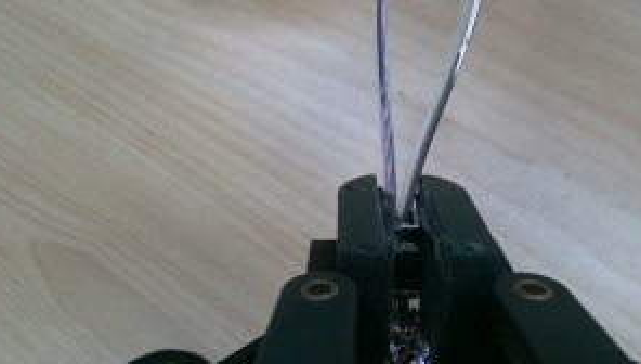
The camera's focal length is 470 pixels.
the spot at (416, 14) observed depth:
18.4 cm.
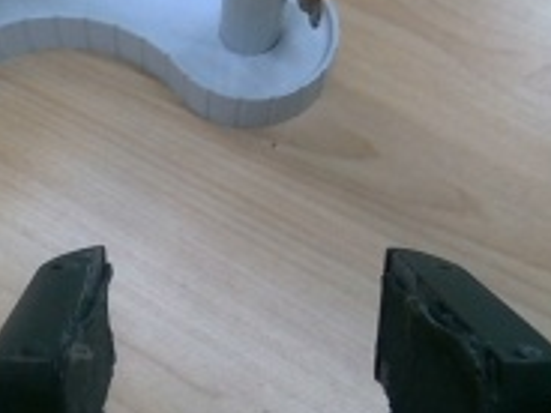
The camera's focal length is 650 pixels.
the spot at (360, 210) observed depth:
21.2 cm.
